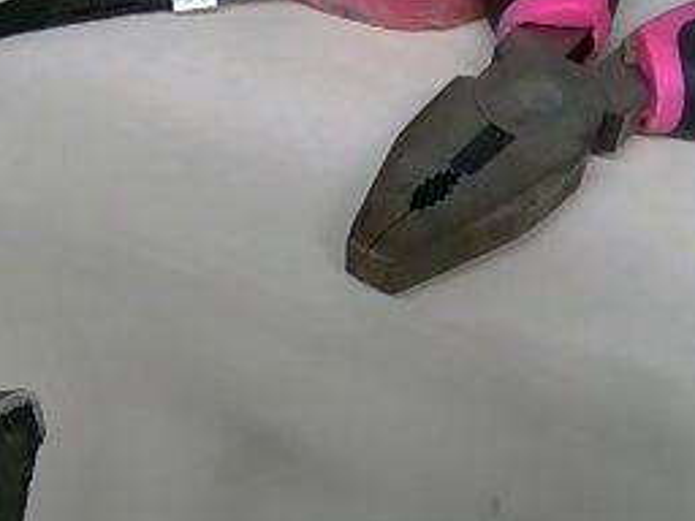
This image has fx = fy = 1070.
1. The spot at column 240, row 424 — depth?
approximately 161 mm
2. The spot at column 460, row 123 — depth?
approximately 181 mm
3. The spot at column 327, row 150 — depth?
approximately 198 mm
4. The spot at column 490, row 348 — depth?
approximately 170 mm
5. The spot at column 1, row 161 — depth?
approximately 195 mm
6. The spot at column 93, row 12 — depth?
approximately 217 mm
